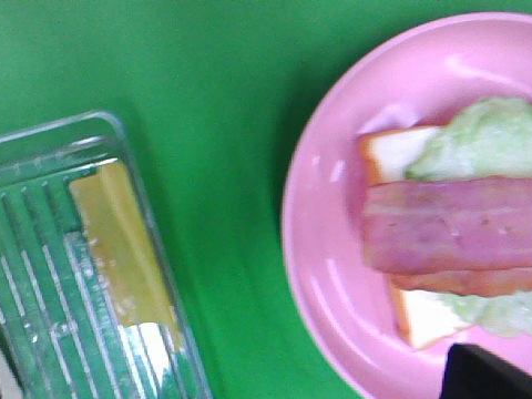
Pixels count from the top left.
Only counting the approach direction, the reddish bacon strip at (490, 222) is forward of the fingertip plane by 14.5 centimeters.
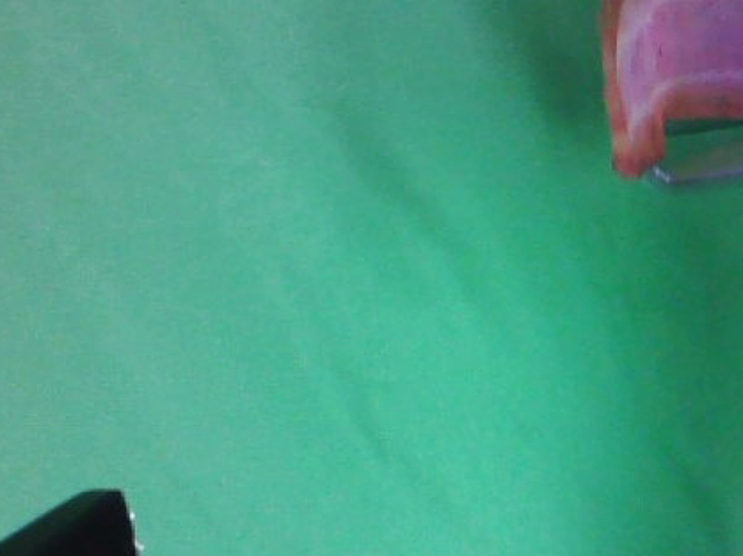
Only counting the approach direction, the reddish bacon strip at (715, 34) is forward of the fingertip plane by 15.8 centimeters.
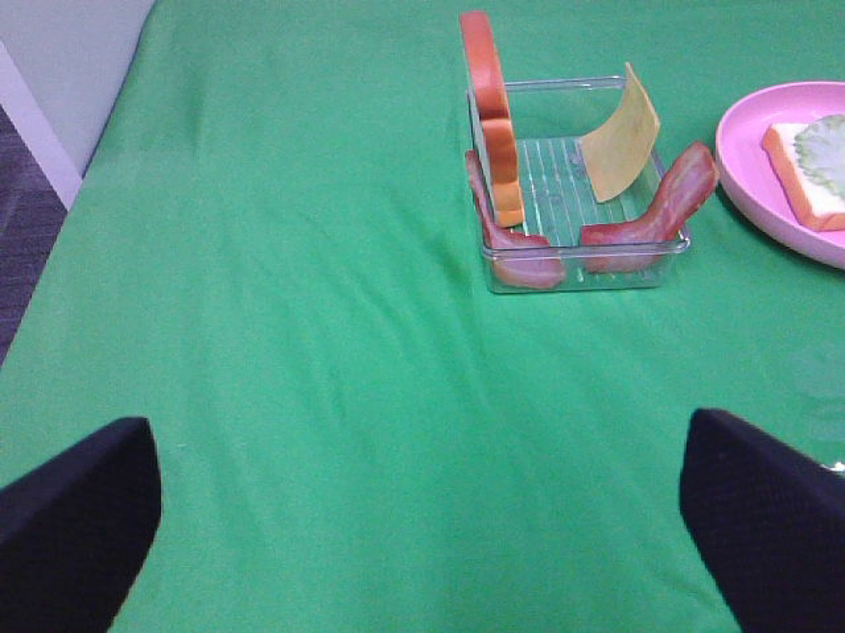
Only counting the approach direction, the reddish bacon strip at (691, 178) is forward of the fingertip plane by 31.3 centimeters.
